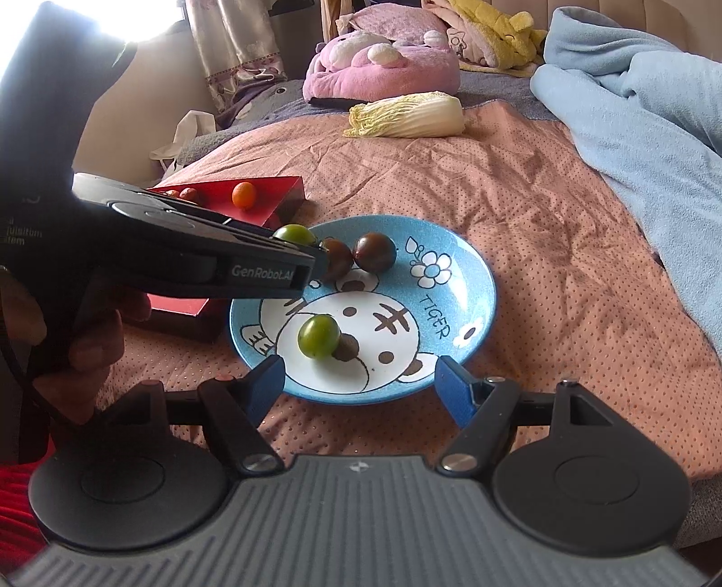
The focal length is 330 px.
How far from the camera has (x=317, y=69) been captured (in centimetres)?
75.2

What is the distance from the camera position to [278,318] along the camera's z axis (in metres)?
0.28

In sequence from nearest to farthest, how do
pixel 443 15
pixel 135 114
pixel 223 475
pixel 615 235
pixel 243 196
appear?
pixel 223 475 → pixel 615 235 → pixel 243 196 → pixel 443 15 → pixel 135 114

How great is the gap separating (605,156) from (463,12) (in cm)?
101.0

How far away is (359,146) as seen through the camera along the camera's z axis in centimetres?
50.7

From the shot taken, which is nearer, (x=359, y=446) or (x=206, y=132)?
(x=359, y=446)

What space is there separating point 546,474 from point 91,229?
121 mm

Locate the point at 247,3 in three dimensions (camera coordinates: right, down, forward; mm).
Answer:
(-549, -1352, 1136)

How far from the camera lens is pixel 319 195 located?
0.42 m

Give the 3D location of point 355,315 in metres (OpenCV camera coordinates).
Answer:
(-0.004, 0.026, 0.271)

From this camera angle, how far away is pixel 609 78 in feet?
1.60

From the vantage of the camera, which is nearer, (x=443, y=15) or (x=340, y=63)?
(x=340, y=63)

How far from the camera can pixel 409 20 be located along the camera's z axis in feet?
3.32

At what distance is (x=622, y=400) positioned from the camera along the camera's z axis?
167mm

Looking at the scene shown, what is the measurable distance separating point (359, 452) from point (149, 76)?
1.71 metres

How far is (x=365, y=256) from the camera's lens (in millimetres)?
286

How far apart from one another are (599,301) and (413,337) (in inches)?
6.10
